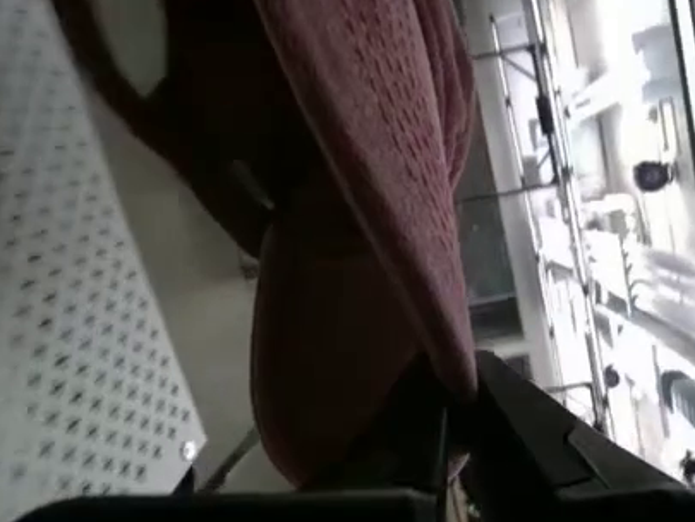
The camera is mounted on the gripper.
The spot at pixel (656,198): more than 1.7 m from the lens or not? (yes/no)
Yes.

The spot at pixel (570,308): more than 2.1 m from the lens or not? (yes/no)
Yes.

The spot at pixel (570,382): more than 2 m from the lens or not? (yes/no)
Yes.

The spot at pixel (640,304): more than 2 m from the lens or not? (yes/no)
Yes.

